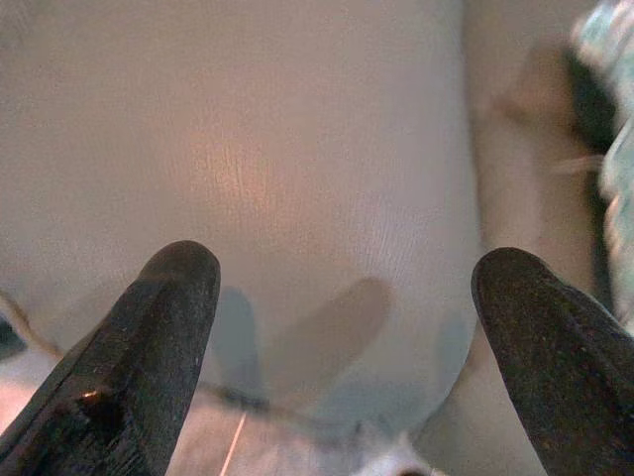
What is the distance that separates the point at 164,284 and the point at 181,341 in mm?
11

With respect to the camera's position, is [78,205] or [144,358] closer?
[144,358]

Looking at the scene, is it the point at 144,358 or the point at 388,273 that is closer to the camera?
the point at 144,358

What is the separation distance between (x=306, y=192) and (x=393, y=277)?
0.161ft

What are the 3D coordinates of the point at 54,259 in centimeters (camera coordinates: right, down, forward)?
(-9.7, 0.8, 14.7)

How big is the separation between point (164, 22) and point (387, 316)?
15.7cm

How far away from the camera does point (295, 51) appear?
179 millimetres

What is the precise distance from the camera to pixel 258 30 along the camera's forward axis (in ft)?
0.58

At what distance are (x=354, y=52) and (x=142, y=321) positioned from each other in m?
0.16

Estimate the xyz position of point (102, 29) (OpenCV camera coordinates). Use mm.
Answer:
(-95, -91, 176)

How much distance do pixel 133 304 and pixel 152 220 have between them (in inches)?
3.34

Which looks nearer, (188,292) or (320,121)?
(188,292)

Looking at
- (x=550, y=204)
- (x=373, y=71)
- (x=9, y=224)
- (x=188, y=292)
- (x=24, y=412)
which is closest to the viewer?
(x=24, y=412)

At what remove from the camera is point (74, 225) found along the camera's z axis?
14.7cm

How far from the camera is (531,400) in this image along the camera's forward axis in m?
0.08

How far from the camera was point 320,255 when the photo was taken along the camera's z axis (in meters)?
0.16

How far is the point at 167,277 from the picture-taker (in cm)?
7.9

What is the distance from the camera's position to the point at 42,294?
15.0cm

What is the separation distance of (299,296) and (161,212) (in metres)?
0.06

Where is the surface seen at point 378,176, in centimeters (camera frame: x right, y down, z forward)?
(2.5, -2.6, 17.3)

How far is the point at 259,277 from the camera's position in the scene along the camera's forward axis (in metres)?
0.15

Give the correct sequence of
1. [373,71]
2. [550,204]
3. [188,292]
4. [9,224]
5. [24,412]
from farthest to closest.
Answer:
[550,204]
[373,71]
[9,224]
[188,292]
[24,412]

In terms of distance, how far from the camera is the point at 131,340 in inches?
2.53
